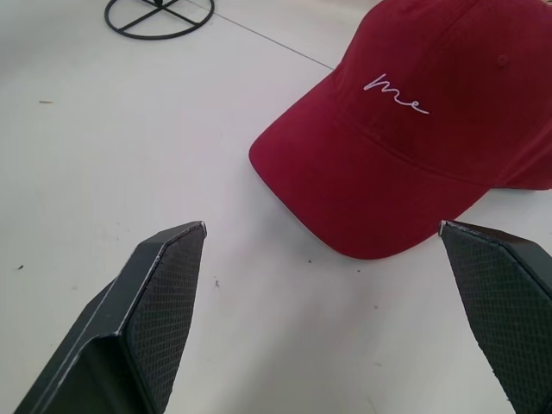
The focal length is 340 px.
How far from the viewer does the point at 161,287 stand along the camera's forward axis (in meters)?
0.071

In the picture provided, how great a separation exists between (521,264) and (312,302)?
14.9cm

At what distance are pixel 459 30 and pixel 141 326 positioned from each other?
20.2 cm

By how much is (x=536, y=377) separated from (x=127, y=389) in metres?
0.079

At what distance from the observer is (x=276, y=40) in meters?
0.383

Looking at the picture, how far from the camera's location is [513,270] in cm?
7.0

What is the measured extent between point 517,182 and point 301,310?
182 millimetres

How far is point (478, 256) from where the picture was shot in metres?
0.083

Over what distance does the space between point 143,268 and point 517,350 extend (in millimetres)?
79

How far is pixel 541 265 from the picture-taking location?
67 mm

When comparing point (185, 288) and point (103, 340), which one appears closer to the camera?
point (103, 340)

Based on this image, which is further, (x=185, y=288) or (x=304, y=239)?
(x=304, y=239)

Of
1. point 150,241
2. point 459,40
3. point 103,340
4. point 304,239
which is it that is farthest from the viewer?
point 304,239

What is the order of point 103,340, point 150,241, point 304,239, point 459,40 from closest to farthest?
point 103,340
point 150,241
point 459,40
point 304,239

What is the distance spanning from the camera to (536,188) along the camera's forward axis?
25.1 cm

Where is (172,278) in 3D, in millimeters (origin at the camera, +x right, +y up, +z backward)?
(-22, -16, -76)

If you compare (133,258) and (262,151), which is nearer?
(133,258)

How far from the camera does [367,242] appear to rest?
0.709 feet

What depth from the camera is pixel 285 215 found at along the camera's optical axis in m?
0.250

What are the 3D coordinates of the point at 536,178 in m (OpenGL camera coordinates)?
(0.189, 0.021, -0.239)

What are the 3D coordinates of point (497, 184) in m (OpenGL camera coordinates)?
(0.161, 0.016, -0.240)

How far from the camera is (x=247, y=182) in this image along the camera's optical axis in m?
0.269

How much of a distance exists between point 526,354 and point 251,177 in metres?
0.222
